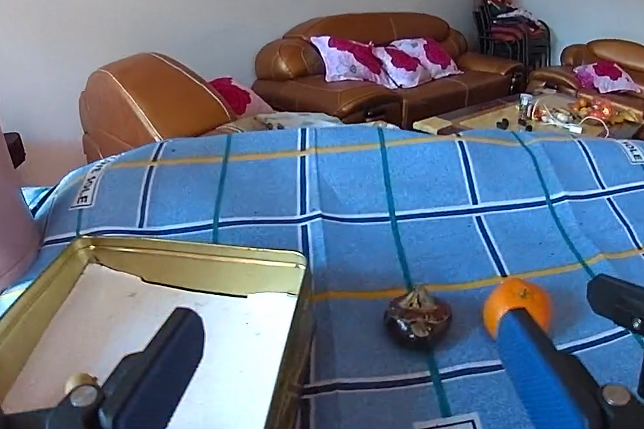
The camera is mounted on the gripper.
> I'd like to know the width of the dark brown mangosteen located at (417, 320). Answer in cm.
4 centimeters
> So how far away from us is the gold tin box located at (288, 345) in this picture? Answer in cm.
18 centimeters
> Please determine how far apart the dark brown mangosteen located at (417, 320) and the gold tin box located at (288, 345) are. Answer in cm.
9 centimeters
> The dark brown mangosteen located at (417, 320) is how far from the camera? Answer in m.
0.23 meters
